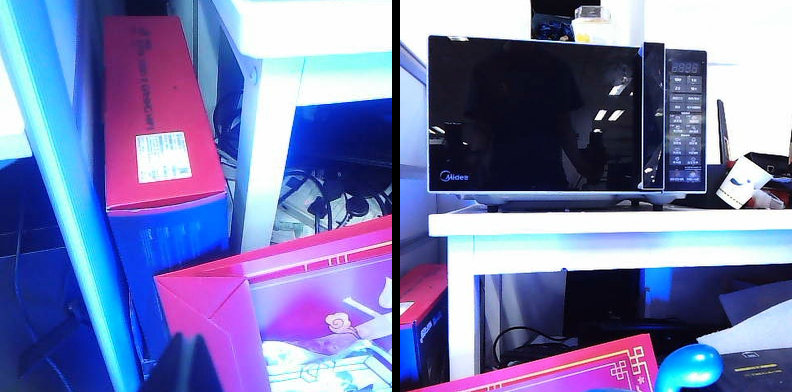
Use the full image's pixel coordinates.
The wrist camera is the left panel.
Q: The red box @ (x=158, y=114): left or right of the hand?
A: left
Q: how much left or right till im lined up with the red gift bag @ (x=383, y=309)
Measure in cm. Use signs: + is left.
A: -16.8
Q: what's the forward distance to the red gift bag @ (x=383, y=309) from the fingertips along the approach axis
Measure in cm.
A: 28.7
